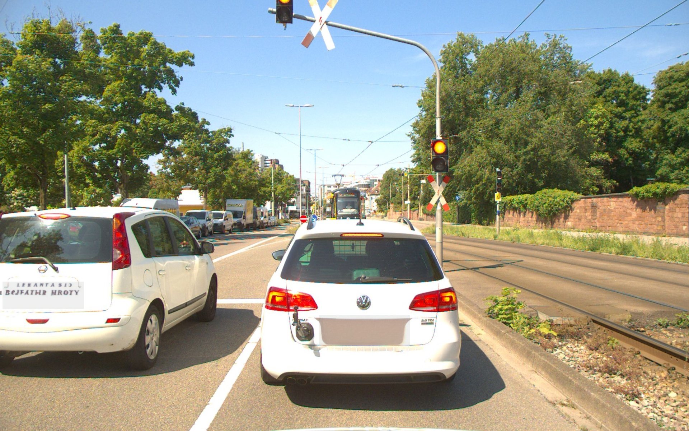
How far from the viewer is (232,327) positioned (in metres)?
7.85

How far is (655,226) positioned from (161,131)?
27.3 metres

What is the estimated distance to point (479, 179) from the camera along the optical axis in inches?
2068

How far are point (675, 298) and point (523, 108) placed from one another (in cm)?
4336

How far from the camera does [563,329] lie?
288 inches

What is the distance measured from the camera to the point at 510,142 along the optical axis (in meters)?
52.7

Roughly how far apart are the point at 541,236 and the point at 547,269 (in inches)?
478

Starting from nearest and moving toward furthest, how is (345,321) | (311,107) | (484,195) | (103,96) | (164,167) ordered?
1. (345,321)
2. (103,96)
3. (164,167)
4. (311,107)
5. (484,195)

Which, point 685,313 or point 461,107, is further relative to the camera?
point 461,107

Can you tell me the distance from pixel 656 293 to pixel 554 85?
159ft

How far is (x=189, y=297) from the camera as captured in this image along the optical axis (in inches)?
270

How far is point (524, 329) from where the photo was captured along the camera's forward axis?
6.87 m

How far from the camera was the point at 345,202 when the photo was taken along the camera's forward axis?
49926mm

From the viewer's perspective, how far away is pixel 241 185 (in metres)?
65.9

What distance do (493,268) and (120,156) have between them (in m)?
25.1

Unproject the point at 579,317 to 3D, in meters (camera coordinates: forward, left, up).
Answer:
(7.50, -2.97, -1.30)

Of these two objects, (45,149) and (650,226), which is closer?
(45,149)

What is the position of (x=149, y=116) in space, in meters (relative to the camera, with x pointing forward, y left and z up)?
(31.55, 10.91, 4.94)

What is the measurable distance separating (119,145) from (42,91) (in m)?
8.01

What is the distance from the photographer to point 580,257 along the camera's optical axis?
56.5 ft

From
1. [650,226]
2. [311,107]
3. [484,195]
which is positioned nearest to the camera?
[650,226]

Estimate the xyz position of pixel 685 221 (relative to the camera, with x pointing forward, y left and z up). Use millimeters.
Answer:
(24490, -14195, -397)

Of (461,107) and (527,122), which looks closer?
(527,122)
